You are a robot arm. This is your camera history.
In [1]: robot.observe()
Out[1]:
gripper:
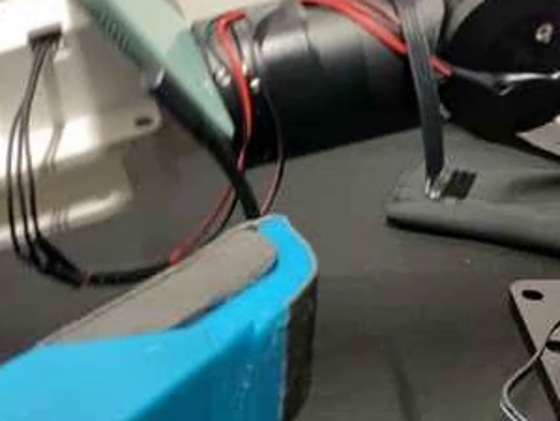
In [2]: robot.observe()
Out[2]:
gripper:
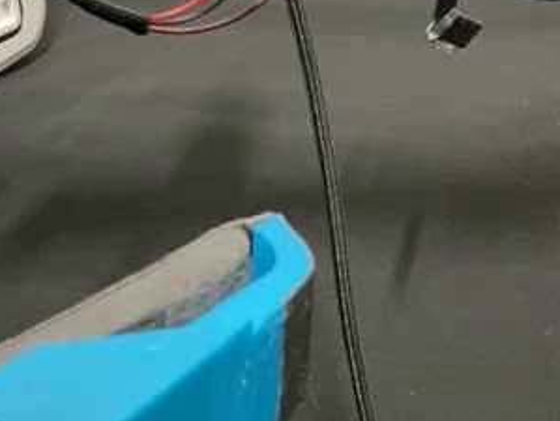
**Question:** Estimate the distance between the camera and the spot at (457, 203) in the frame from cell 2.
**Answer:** 46 centimetres.

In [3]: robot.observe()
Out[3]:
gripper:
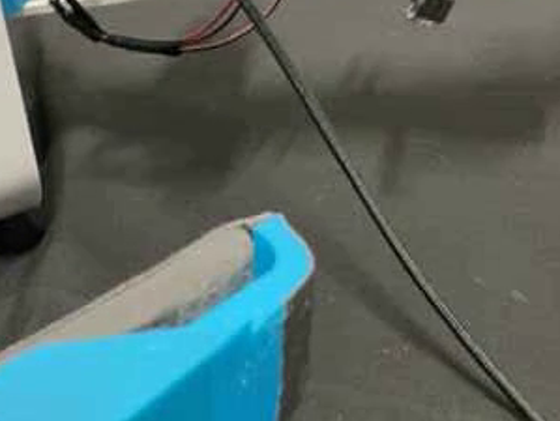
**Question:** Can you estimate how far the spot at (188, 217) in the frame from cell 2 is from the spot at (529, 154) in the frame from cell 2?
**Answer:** 20 centimetres.

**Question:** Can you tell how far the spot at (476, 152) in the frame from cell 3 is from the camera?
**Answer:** 41 centimetres.

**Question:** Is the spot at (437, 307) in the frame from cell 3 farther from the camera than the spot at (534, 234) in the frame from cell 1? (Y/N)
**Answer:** N.

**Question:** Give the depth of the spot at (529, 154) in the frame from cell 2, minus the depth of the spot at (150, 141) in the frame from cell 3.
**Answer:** 7 centimetres.

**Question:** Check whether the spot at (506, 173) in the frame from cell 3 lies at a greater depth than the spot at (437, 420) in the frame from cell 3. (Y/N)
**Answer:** Y.

